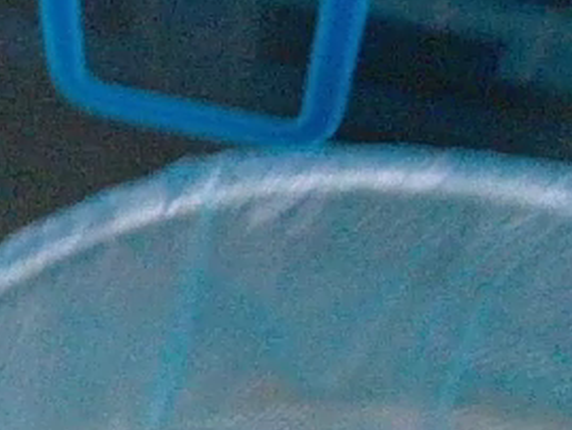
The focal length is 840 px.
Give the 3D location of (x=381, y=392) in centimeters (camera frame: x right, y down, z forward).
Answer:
(2.4, 4.6, 21.8)

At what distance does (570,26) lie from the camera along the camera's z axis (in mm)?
306

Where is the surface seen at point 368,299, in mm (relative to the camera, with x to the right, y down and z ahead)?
(19, 19, 195)

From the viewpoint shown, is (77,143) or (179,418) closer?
(179,418)

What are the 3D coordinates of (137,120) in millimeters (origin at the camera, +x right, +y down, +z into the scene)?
(-69, -44, 381)

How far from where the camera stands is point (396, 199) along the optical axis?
0.181m

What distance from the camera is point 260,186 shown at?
0.175 m

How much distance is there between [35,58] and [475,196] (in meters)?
0.247

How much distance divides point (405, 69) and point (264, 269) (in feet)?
0.570

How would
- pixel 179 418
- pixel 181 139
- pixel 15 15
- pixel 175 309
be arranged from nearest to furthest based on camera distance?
pixel 175 309, pixel 179 418, pixel 15 15, pixel 181 139

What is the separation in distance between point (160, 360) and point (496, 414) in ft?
0.301

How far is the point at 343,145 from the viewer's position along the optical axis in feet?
1.213

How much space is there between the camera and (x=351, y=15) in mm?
319

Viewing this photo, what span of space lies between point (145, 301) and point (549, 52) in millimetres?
206

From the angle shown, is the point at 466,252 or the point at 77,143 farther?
the point at 77,143

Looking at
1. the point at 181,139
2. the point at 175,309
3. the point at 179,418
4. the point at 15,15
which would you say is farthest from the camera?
the point at 181,139

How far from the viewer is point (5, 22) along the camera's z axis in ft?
1.152

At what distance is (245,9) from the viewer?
32.5cm

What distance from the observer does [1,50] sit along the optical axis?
1.192 ft

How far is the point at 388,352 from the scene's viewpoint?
208mm

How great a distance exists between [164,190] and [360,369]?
7.4 cm
